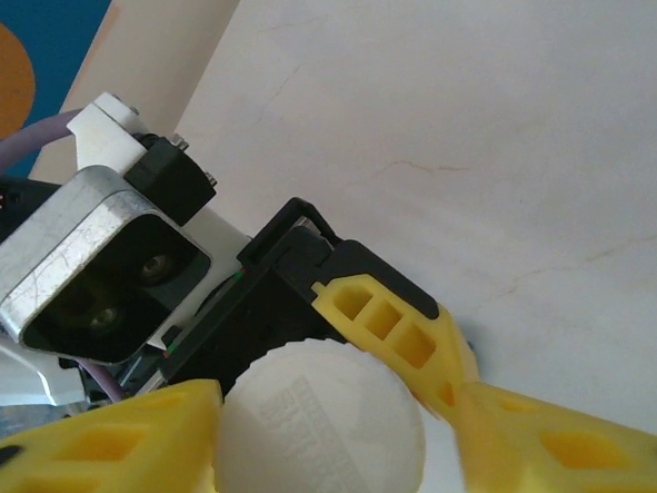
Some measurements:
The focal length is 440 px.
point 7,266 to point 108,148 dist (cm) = 4.1
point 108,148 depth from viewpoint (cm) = 12.0
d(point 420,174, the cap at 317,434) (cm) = 33.1
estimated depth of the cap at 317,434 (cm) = 8.0
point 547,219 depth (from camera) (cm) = 31.0
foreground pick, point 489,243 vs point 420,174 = point 489,243
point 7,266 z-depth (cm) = 9.6
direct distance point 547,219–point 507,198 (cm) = 3.4
